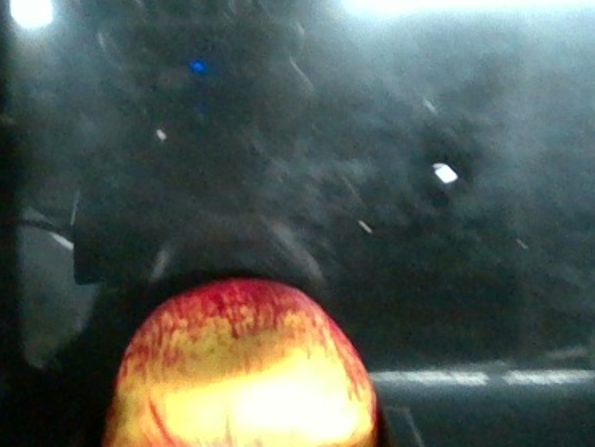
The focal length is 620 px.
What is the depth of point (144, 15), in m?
0.162
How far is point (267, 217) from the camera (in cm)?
18.0
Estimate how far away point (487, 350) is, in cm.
19.7
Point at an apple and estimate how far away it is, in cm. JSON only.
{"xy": [240, 442], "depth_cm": 12.7}
